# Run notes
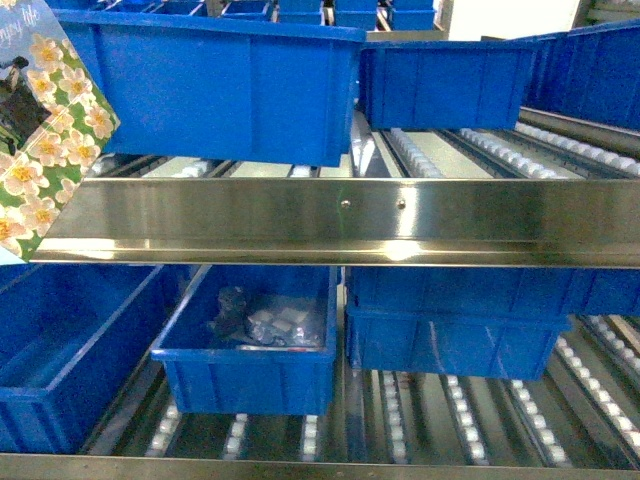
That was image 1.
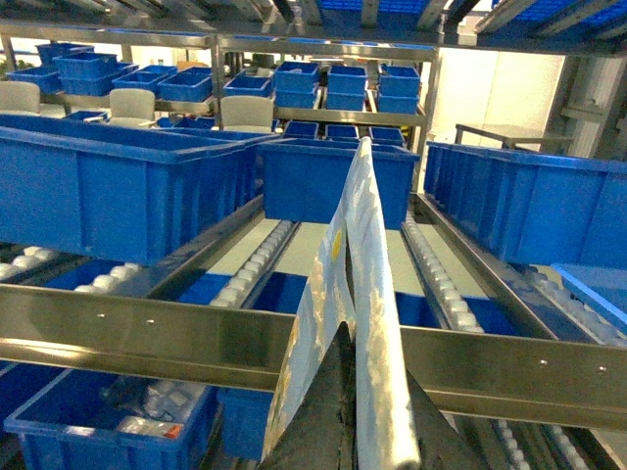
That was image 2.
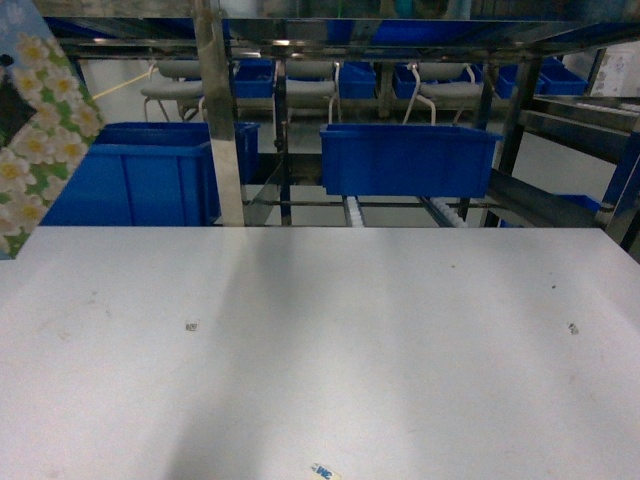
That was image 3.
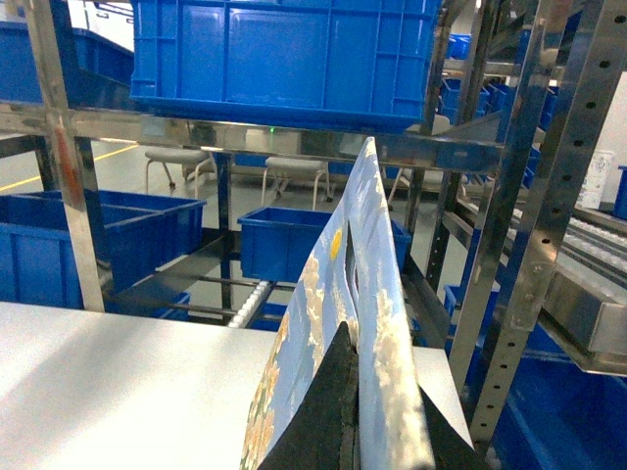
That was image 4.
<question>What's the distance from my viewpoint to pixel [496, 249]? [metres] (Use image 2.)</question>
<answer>Measured from the camera, pixel [496, 249] is 0.671 meters away.</answer>
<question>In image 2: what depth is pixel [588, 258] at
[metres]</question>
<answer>Pixel [588, 258] appears at a camera distance of 0.603 meters.</answer>
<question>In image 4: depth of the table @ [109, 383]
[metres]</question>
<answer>The depth of the table @ [109, 383] is 0.546 meters.</answer>
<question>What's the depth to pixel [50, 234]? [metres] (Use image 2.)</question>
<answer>The camera's distance to pixel [50, 234] comes out to 0.578 meters.</answer>
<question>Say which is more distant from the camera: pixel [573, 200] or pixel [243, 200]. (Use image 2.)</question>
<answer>Of the pair pixel [573, 200] and pixel [243, 200], the one farther out is pixel [243, 200].</answer>
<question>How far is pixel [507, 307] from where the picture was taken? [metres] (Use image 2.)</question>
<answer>The picture puts pixel [507, 307] at a depth of 0.536 meters.</answer>
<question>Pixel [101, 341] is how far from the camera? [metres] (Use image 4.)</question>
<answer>By my estimate, pixel [101, 341] is 0.624 meters from the camera.</answer>
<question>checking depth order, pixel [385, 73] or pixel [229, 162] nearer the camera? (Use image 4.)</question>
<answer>From the camera's viewpoint, the closer of pixel [385, 73] and pixel [229, 162] is pixel [385, 73].</answer>
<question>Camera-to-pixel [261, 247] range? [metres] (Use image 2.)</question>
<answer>Pixel [261, 247] sits 0.724 meters from the camera.</answer>
